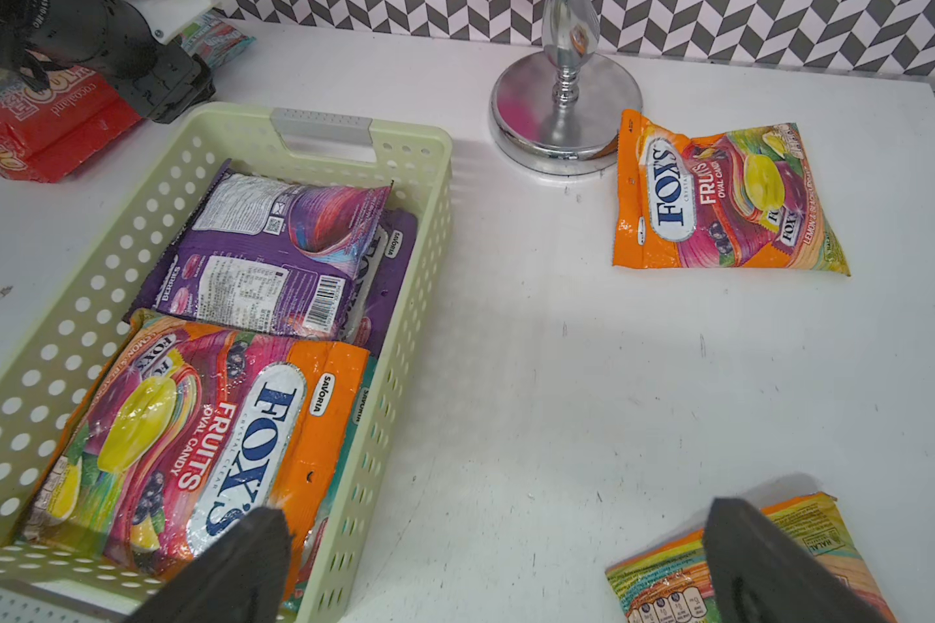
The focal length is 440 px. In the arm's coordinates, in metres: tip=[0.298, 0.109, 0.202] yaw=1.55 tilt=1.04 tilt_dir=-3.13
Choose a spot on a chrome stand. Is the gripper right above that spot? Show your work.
Chrome stand: pixel (564, 117)
Where the gripper would land: (489, 552)
Error right in the image ≈ 0.076 m
Error up in the image ≈ 0.330 m
Image right, in the arm's axes = (cos(yaw), sin(yaw)) = (cos(1.55), sin(1.55)) = (0.021, 1.000)
Image up, in the arm's axes = (-sin(yaw), cos(yaw)) = (-1.000, 0.021)
Move = error right × image right + error up × image up = 0.076 × (0.021, 1.000) + 0.330 × (-1.000, 0.021) = (-0.328, 0.083) m
New position = tip + move = (0.298, 0.109) + (-0.328, 0.083) = (-0.030, 0.192) m
Distance to move = √((-0.328)² + 0.083²) = 0.338 m
Lined up (within 0.02 m)? 0.338 ≥ 0.02, so no
